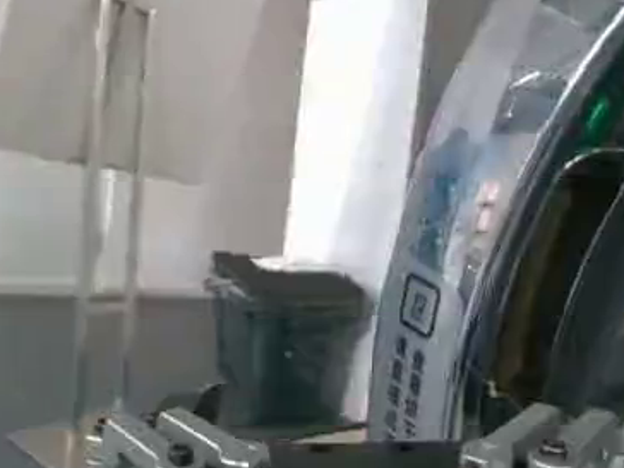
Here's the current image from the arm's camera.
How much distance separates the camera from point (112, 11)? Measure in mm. 1297
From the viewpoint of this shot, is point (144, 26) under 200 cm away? Yes
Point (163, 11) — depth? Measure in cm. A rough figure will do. 138
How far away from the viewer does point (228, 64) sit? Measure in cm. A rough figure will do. 154
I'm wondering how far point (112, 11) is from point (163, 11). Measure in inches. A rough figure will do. 5
